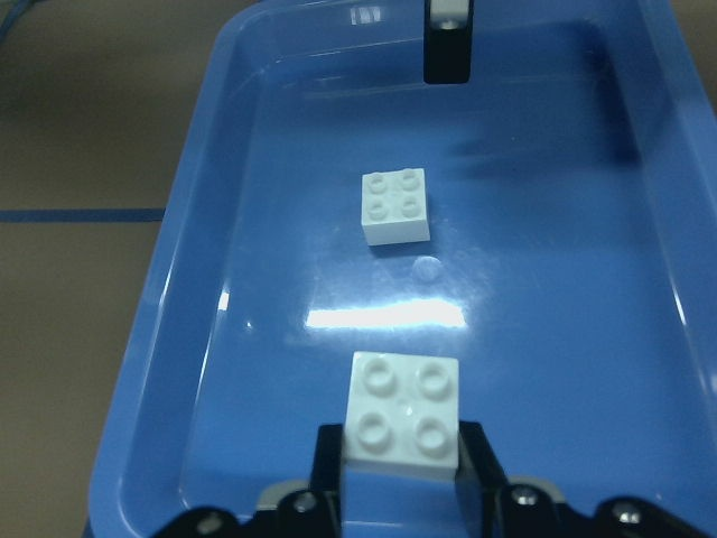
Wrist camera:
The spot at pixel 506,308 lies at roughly 241 mm from the camera.
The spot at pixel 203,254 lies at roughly 272 mm from the camera.
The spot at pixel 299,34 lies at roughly 349 mm from the camera.
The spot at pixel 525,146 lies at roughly 284 mm from the camera.
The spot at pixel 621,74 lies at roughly 293 mm from the camera.
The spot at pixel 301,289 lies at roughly 267 mm from the camera.
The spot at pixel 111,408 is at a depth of 224 mm.
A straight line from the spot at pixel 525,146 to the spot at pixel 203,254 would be 183 mm long.
